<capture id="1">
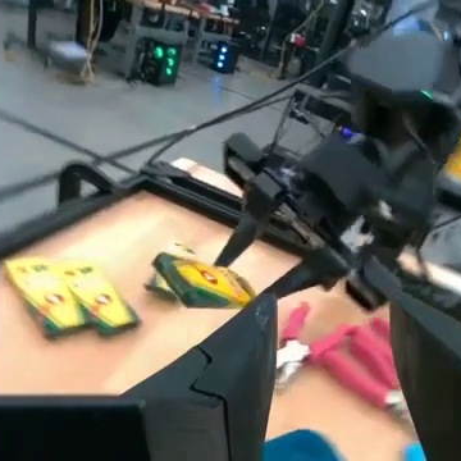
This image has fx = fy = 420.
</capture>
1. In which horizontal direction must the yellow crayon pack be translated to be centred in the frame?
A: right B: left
A
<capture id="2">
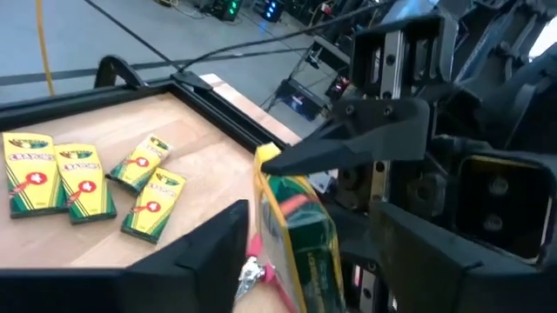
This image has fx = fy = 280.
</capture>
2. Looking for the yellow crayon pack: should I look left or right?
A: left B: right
A
